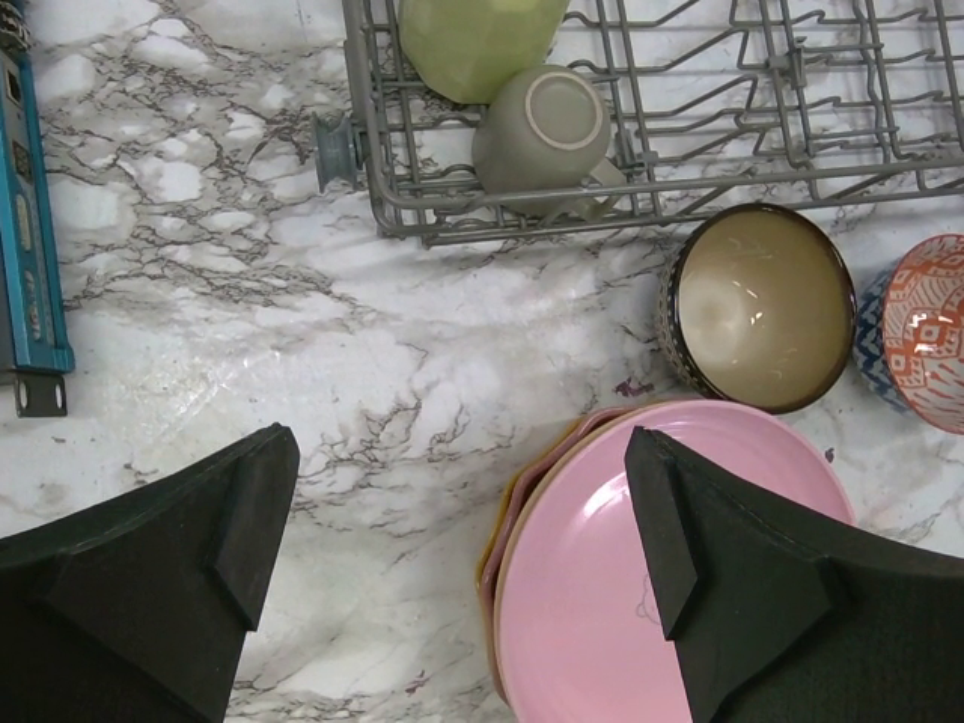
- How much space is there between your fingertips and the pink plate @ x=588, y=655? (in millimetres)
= 194
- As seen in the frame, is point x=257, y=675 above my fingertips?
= no
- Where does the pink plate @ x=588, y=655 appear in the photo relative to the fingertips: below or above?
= below
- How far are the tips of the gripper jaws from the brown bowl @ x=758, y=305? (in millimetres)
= 275
